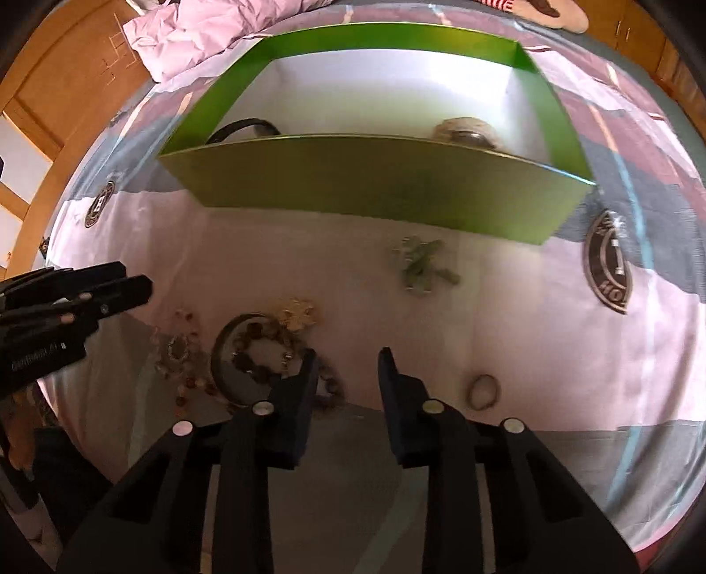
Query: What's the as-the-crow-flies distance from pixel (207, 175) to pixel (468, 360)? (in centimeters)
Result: Straight line: 20.8 cm.
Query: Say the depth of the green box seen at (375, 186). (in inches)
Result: I'd estimate 5.7 in.
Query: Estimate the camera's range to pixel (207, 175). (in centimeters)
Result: That's 16.1 cm.
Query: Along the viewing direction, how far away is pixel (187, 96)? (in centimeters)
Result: Estimated at 30.5 cm.
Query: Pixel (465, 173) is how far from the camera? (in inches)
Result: I'd say 4.5 in.
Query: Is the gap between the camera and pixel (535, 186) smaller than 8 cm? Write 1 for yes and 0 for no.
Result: 0
